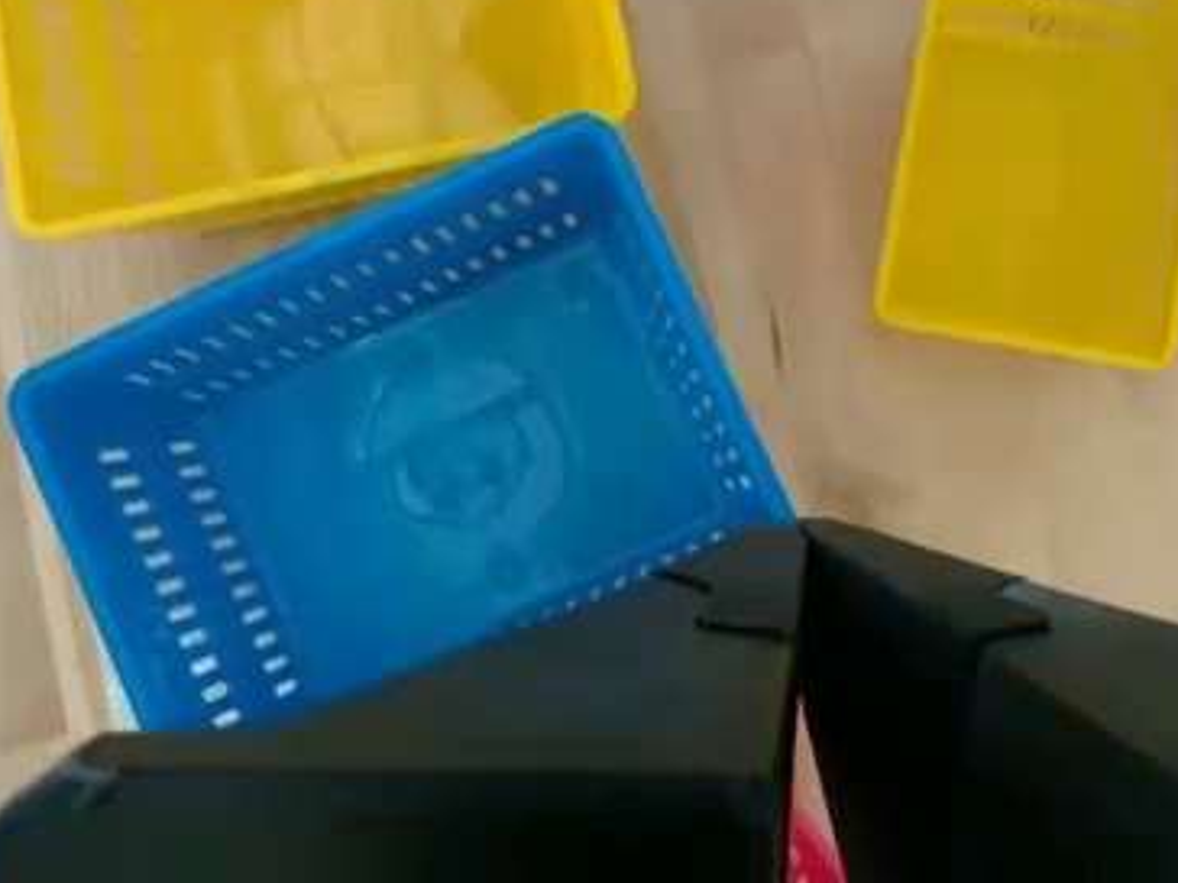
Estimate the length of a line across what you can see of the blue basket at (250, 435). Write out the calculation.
Real span ≈ 15.3 cm
Edges: (82, 587), (698, 308)
Span in the image = sqrt((698 - 82)^2 + (587 - 308)^2) = 676 px
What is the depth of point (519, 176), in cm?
24.8
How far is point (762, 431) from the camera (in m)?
0.445
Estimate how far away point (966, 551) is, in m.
0.438
